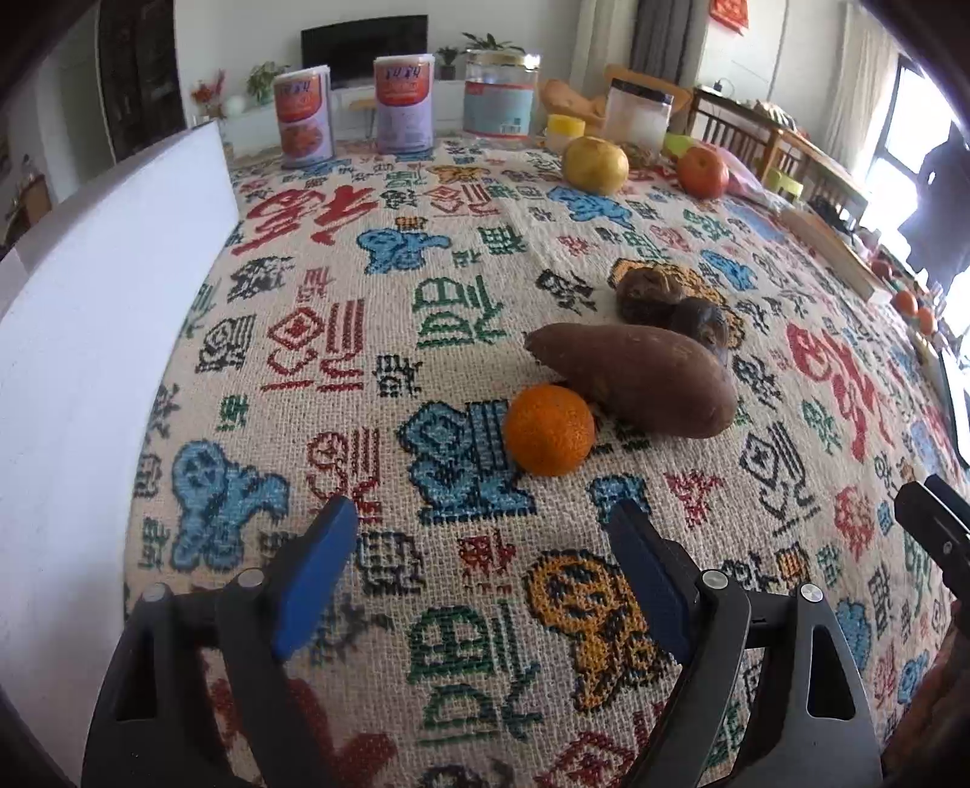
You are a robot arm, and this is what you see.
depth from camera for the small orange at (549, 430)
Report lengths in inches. 4.7
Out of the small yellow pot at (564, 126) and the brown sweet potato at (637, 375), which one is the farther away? small yellow pot
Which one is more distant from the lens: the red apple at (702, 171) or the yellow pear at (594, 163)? red apple
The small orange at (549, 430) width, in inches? 1.2
